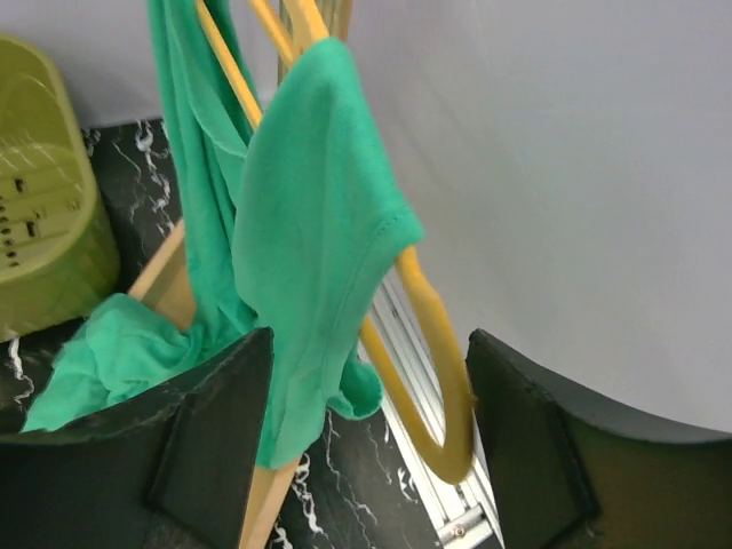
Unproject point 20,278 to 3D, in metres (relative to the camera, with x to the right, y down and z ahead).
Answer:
(-0.278, -0.001, 0.351)

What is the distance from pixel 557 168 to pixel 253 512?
431 millimetres

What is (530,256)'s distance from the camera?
1.313ft

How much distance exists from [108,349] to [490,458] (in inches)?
16.24

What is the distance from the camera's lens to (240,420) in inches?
4.44

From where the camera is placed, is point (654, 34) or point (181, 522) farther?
point (654, 34)

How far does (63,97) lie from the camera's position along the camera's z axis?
421mm

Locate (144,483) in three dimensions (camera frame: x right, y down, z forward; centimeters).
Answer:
(-3.4, 3.1, 6.6)

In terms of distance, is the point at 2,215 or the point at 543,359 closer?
the point at 543,359

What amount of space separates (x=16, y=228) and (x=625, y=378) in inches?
25.31

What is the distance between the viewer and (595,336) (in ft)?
1.19

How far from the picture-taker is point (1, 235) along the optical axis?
0.50 m

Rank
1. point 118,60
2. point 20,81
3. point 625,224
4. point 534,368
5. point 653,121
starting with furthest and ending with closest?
point 118,60 → point 20,81 → point 625,224 → point 653,121 → point 534,368

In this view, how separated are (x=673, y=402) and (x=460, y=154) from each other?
0.27 metres

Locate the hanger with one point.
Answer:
(426,320)

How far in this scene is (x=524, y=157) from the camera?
0.37 meters

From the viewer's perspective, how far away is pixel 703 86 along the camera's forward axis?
0.793 ft

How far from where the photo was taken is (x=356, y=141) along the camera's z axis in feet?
0.40
